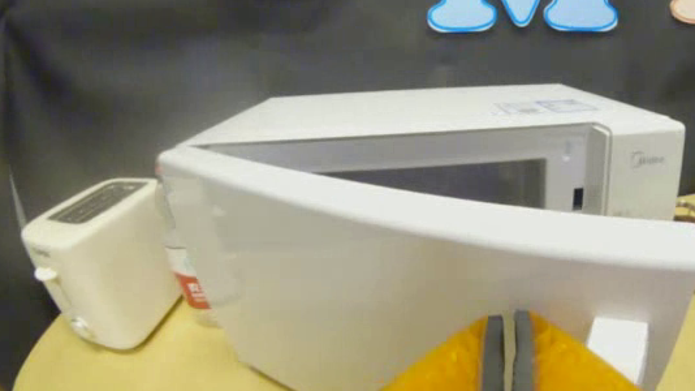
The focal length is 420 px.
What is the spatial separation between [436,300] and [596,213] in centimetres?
20.6

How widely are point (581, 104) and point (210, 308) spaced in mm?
511

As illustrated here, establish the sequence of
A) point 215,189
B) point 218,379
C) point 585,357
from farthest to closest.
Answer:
point 218,379, point 215,189, point 585,357

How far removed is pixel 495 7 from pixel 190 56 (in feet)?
1.746

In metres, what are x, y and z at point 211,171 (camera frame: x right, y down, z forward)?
(-0.085, -0.013, 0.249)

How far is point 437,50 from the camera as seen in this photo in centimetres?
62.9

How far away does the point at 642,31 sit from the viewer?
564 millimetres

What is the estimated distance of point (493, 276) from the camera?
153 mm

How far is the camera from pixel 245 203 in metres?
0.232

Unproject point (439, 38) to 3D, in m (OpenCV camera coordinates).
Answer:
(0.139, -0.289, 0.623)

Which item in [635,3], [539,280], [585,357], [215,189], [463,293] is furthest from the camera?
[635,3]

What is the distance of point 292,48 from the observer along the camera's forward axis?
0.641 meters

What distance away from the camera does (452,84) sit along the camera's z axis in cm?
64.5

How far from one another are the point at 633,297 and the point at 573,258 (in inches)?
1.18

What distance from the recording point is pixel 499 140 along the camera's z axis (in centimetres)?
29.8

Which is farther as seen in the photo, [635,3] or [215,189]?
[635,3]

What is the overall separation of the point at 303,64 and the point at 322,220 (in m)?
0.518

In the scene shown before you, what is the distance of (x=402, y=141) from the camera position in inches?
12.01

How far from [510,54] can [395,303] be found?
1.929 feet

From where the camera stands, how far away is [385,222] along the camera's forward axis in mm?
174

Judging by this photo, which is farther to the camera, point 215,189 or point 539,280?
point 215,189

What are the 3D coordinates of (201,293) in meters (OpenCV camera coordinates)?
(-0.194, 0.142, 0.496)

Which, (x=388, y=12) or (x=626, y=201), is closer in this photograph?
(x=626, y=201)
